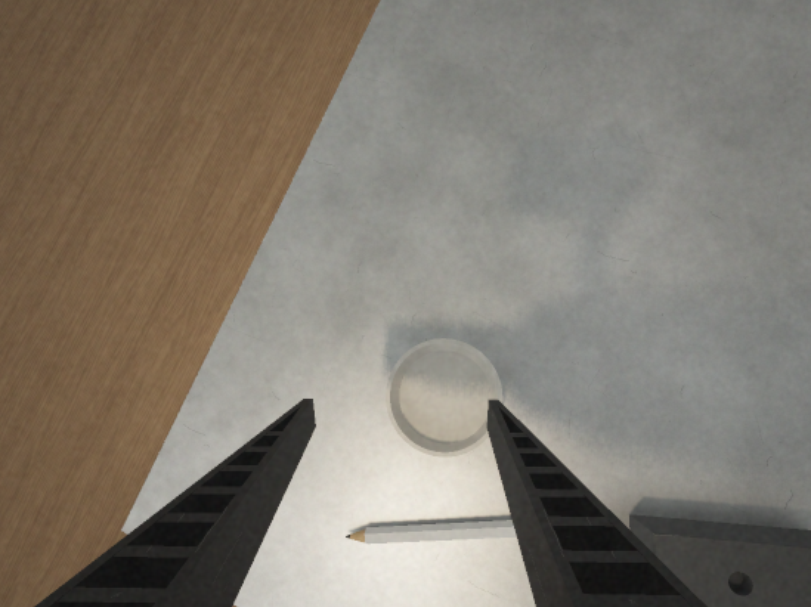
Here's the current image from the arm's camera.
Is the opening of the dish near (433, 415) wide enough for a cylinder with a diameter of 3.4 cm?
Yep.

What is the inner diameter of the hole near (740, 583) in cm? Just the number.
1.1

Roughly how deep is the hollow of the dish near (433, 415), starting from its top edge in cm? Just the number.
1.3

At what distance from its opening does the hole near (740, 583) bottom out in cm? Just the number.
0.7

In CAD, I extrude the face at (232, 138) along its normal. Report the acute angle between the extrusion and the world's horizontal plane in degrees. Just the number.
90

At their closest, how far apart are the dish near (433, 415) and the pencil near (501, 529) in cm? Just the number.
4.3

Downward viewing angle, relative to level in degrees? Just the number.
72

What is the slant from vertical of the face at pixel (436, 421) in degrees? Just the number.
90

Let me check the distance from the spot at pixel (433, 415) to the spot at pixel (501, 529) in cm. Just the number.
7.9

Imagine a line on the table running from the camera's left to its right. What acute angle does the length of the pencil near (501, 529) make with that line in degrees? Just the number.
5

